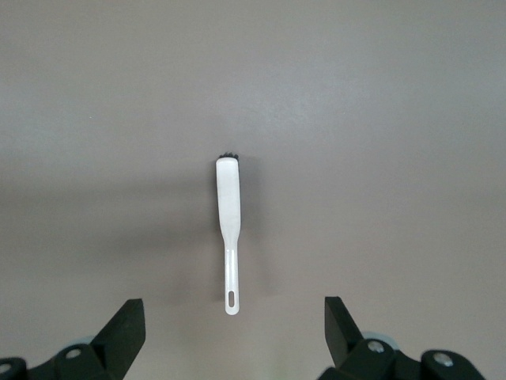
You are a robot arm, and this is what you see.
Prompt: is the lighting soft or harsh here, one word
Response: Soft

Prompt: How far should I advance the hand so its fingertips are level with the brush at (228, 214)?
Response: 0.395 m.

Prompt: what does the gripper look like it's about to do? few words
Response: Possibly pick up the white-handled item

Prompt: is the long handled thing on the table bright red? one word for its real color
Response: White

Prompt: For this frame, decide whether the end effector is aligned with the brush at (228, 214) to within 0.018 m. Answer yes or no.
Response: No.

